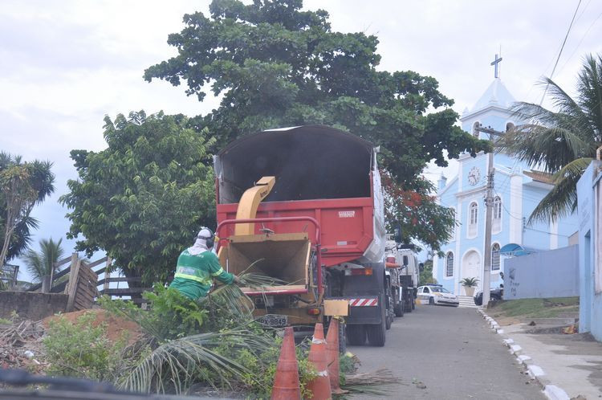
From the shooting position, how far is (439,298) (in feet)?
125

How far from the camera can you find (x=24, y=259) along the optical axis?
1104 inches

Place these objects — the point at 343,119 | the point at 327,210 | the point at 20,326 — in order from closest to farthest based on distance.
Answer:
the point at 20,326, the point at 327,210, the point at 343,119

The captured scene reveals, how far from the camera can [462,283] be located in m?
46.9

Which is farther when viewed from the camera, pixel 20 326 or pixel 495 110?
pixel 495 110

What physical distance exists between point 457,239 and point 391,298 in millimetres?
32806

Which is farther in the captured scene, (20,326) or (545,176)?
(545,176)

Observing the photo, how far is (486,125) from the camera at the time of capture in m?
44.7

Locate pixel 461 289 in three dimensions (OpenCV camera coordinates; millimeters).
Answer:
(11175, 6246, 47719)

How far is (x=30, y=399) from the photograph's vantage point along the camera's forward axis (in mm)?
1837

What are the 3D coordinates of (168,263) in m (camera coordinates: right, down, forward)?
(-3.10, 1.50, 16.03)

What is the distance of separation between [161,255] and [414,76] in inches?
380

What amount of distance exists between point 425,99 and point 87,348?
16393 millimetres

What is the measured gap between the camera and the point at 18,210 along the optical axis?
23.5 metres

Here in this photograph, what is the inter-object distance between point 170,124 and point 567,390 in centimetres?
1131

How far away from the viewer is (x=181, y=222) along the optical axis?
1544 centimetres

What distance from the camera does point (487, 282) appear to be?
107ft

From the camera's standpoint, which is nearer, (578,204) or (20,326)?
(20,326)

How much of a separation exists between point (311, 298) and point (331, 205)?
2.30 metres

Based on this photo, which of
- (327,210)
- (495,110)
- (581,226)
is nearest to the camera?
(327,210)

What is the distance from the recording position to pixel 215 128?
1944cm

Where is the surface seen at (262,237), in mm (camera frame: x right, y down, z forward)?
(-546, 524, 9594)

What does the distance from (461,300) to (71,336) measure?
4025 centimetres
